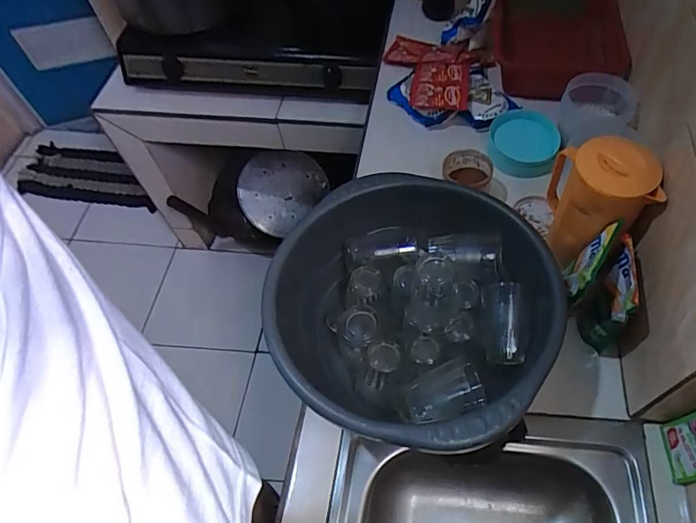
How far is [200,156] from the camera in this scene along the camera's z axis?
1904 millimetres

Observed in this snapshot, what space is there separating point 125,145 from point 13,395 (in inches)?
57.57

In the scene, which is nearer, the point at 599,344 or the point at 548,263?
the point at 548,263

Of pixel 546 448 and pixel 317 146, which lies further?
pixel 317 146

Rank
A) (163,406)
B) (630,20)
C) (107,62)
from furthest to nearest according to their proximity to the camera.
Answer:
(107,62), (630,20), (163,406)

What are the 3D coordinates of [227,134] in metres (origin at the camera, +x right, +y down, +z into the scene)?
(-0.311, -0.334, 1.360)

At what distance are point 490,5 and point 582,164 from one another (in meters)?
0.64

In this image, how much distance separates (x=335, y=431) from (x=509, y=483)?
265 mm

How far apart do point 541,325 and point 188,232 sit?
1550 millimetres

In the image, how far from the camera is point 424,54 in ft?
3.46

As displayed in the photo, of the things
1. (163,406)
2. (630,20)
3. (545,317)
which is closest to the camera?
(163,406)

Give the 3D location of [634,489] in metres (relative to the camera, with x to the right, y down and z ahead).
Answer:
(0.367, 0.292, 0.515)

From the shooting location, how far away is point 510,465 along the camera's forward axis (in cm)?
61.7

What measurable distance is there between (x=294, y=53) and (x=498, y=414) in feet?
3.60

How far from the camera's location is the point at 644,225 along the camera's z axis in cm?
57.6

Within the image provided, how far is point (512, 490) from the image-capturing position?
2.011 feet

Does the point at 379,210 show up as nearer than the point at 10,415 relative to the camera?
No

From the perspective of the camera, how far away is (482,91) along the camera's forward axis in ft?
3.14

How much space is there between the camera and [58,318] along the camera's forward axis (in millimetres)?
191

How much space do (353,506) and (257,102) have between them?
3.555ft

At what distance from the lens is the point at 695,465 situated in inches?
18.72

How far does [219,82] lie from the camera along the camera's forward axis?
1319mm

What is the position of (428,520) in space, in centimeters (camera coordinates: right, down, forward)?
(11.6, 37.3, 61.8)
